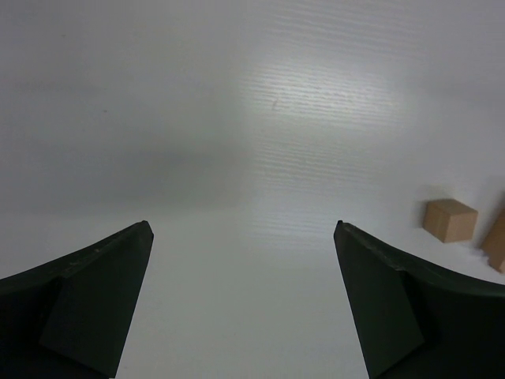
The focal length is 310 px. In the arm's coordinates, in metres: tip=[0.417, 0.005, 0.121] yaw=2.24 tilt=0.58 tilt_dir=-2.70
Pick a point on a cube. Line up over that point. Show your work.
Cube: pixel (450, 219)
Going straight down, the gripper lands at: (226, 171)
Error right in the image ≈ 0.195 m
Error up in the image ≈ -0.046 m
Image right, in the arm's axes = (cos(yaw), sin(yaw)) = (cos(2.24), sin(2.24)) = (-0.620, 0.784)
Image up, in the arm's axes = (-sin(yaw), cos(yaw)) = (-0.784, -0.620)
Move = error right · image right + error up · image up = 0.195 · (-0.620, 0.784) + (-0.046) · (-0.784, -0.620) = (-0.085, 0.181) m
Goal = tip + move = (0.417, 0.005) + (-0.085, 0.181) = (0.332, 0.186) m
Distance to move = √((-0.085)² + 0.181²) = 0.200 m
Lined up to begin with (within 0.02 m)? 0.200 ≥ 0.02, so no
